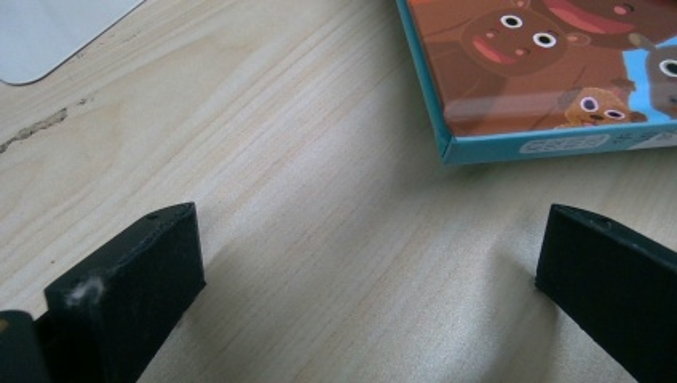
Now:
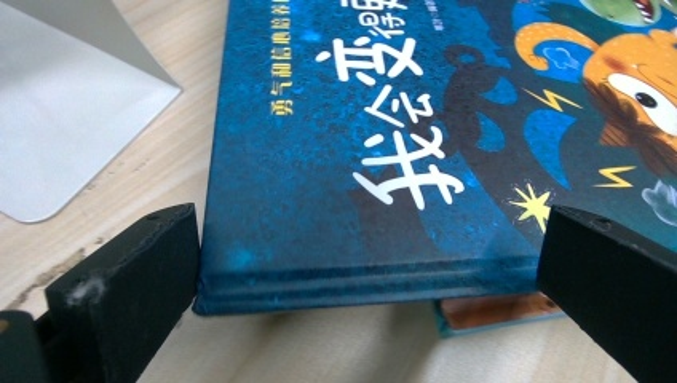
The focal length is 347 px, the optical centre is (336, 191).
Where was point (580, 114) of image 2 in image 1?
out of view
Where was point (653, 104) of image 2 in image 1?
out of view
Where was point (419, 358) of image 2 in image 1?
[427, 221]
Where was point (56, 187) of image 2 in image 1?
[45, 54]
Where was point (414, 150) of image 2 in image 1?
out of view
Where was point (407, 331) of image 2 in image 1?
[414, 193]
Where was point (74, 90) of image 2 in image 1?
out of view
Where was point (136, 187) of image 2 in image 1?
[125, 55]
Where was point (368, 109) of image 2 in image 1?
out of view
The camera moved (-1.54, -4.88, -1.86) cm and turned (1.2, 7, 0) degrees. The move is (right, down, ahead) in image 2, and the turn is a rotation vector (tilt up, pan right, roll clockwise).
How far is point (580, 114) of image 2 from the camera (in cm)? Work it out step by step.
Match in image 1: out of view, so can't triangulate
Depth by eye ≈ 12.9 cm
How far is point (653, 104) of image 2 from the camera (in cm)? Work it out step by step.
Match in image 1: out of view, so can't triangulate
Depth by eye ≈ 13.8 cm
